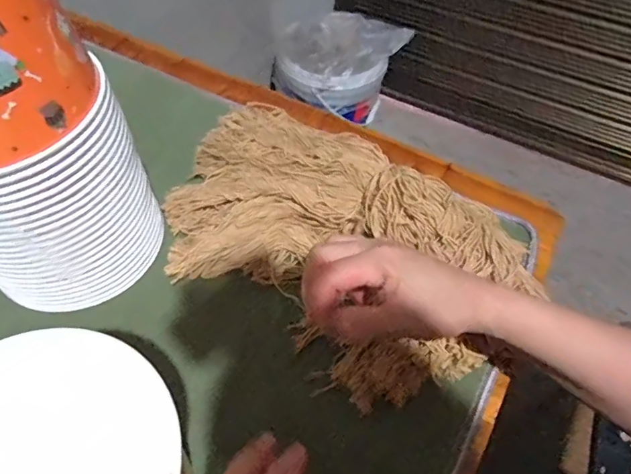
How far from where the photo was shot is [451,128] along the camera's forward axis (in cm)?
160.1

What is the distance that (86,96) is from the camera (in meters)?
0.335

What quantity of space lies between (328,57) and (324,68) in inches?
1.07

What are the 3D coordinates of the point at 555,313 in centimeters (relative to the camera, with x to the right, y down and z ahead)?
(16.3, 5.2, 31.9)

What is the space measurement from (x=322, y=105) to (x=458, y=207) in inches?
35.43

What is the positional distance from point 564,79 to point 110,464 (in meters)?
1.487

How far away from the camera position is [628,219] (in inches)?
52.01

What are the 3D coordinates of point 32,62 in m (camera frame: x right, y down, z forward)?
(-0.174, -0.107, 0.287)

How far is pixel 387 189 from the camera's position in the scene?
0.442 m

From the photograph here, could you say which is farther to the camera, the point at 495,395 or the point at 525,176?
the point at 525,176

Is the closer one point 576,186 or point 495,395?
point 495,395

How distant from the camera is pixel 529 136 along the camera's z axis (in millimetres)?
1542

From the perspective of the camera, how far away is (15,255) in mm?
402

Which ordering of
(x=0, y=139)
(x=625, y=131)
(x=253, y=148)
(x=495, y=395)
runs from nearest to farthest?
(x=0, y=139)
(x=495, y=395)
(x=253, y=148)
(x=625, y=131)

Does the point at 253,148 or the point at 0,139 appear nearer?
the point at 0,139

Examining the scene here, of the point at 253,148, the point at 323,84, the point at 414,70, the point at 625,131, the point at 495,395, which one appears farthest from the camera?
the point at 414,70

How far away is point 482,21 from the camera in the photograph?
137.6 centimetres

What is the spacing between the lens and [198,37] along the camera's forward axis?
3.898 feet

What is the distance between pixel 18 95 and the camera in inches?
11.36

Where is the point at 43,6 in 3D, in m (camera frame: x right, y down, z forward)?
(-0.169, -0.143, 0.291)

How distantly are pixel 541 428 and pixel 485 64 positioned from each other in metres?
1.155

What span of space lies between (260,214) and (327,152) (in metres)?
0.091

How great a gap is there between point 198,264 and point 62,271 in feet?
0.399
